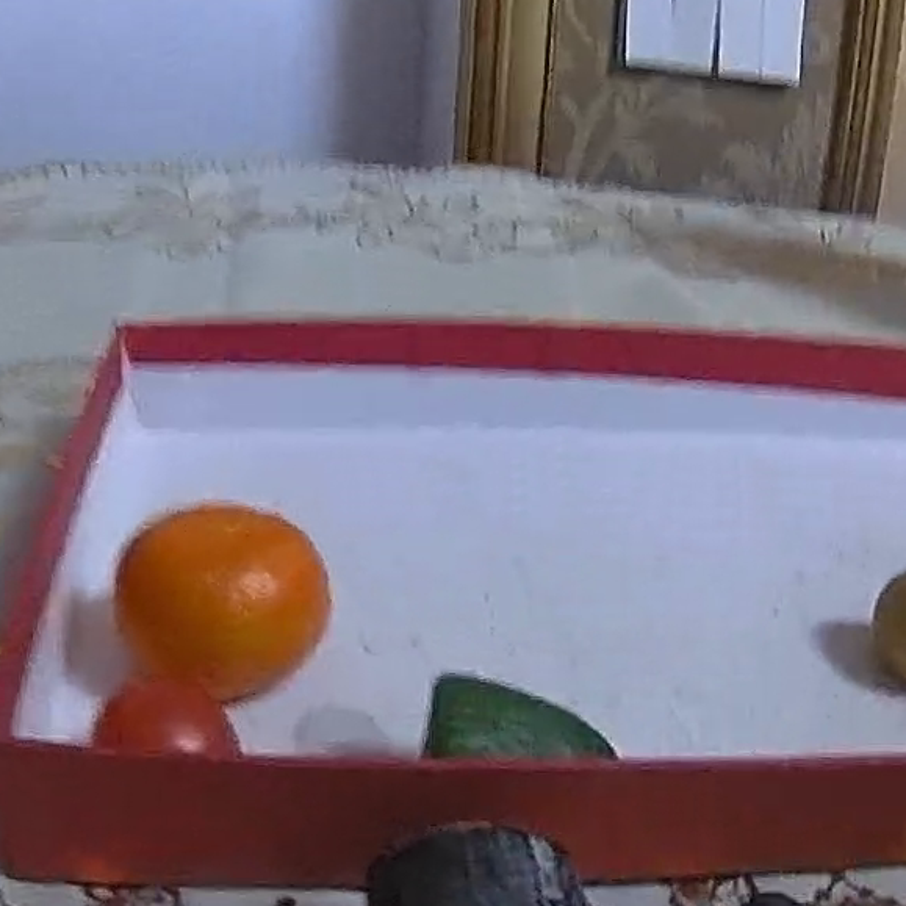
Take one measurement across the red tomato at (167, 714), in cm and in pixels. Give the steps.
True size: about 2.3 cm
Endpoints: (100, 712), (228, 717)
Size in pixels = sqrt((228 - 100)^2 + (717 - 712)^2) = 128 px
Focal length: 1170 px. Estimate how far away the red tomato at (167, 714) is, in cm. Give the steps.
Depth = focal length * true size / size in pixels = 1170 * 2.3 / 128 = 21.0 cm
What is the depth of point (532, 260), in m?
0.515
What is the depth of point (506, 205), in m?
0.600
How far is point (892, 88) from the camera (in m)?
0.892
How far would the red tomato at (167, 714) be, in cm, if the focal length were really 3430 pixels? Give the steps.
Depth = focal length * true size / size in pixels = 3430 * 2.3 / 128 = 61.6 cm
